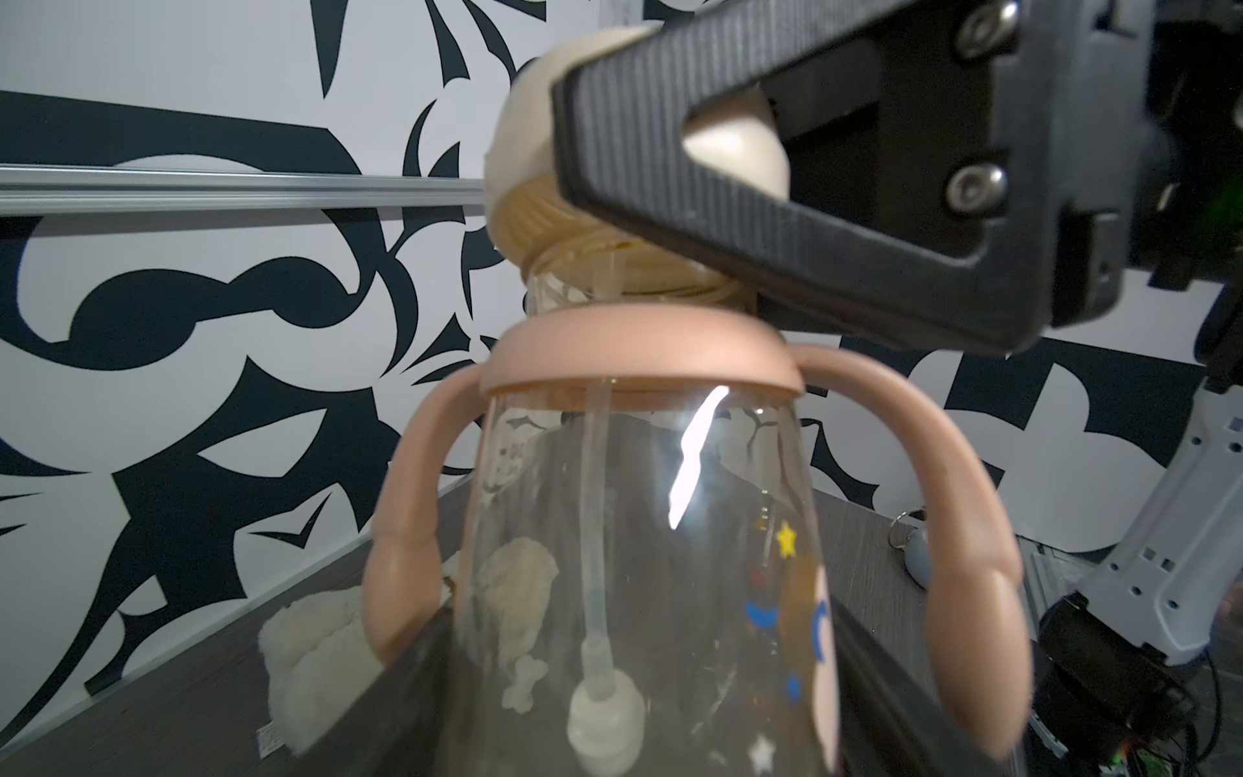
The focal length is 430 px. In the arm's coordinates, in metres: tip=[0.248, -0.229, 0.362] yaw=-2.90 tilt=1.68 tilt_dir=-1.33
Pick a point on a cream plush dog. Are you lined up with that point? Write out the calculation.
Cream plush dog: pixel (315, 645)
Where the gripper would land if lowered straight down: (634, 619)
Gap right in the picture ≈ -0.228 m
Gap up in the picture ≈ 0.163 m (measured parallel to the ground, though from here the point appears below the landing spot)
Picture right, in the arm's axes = (cos(yaw), sin(yaw)) = (cos(-2.90), sin(-2.90)) = (-0.971, -0.239)
Picture up, in the arm's axes = (-sin(yaw), cos(yaw)) = (0.239, -0.971)
Move = gap right · picture right + gap up · picture up = -0.228 · (-0.971, -0.239) + 0.163 · (0.239, -0.971) = (0.260, -0.104) m
Goal = tip + move = (0.248, -0.229) + (0.260, -0.104) = (0.508, -0.333) m
Distance to move = √(0.260² + (-0.104)²) = 0.280 m
Lined up (within 0.02 m)? 0.280 ≥ 0.02, so no
